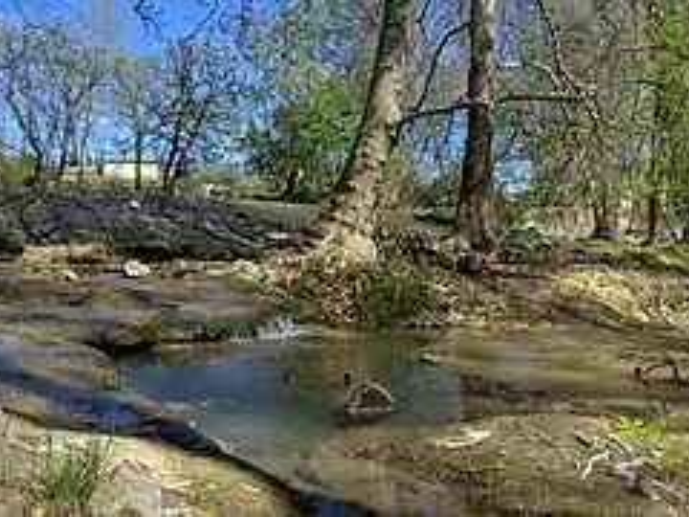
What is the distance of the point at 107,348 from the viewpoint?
924cm

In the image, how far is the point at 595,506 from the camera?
16.3 feet

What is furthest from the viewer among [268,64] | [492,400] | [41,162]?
[41,162]

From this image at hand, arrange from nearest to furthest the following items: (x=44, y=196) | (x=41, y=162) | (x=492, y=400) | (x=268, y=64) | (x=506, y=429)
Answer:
1. (x=506, y=429)
2. (x=492, y=400)
3. (x=268, y=64)
4. (x=44, y=196)
5. (x=41, y=162)

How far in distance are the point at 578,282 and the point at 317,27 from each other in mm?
3982

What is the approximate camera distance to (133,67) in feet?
153

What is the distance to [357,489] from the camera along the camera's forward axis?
17.1 ft

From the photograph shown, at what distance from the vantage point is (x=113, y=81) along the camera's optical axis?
47755 millimetres

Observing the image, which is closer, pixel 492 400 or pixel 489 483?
pixel 489 483

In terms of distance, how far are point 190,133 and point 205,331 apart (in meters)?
36.0

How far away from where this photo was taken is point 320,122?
37612 millimetres

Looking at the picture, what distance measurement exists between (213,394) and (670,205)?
31614mm

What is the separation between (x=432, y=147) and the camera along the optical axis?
2006cm

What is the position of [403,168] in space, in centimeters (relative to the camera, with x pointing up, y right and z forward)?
(172, 113, 2559)

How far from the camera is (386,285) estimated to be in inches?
474

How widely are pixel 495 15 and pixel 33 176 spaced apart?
27.1 meters

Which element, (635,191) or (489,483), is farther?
(635,191)

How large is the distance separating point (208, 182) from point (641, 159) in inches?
1054

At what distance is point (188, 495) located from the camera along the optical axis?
4744 millimetres

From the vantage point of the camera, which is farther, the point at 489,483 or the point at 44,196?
the point at 44,196

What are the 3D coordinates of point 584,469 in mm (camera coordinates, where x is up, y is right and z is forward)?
(-881, 991, 5474)

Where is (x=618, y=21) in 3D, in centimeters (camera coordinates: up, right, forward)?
(248, 284, 1366)

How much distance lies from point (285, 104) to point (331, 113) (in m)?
5.40
